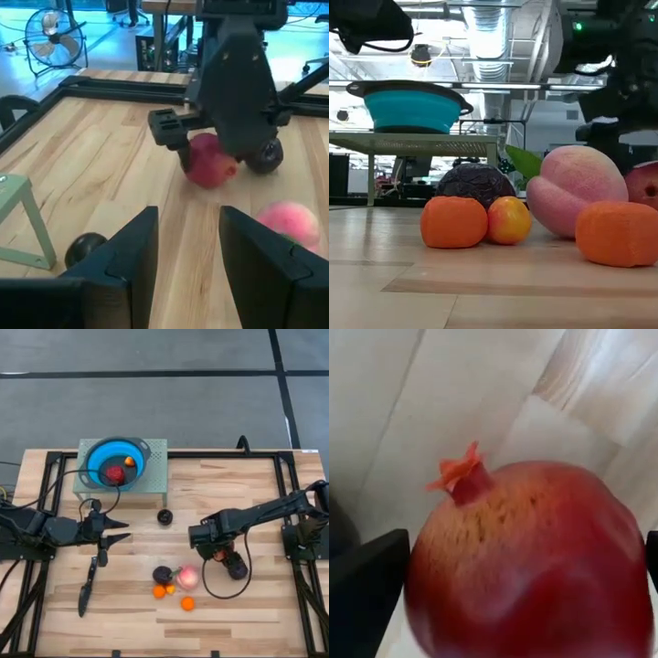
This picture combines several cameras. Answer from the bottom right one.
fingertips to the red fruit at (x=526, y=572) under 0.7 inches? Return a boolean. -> False
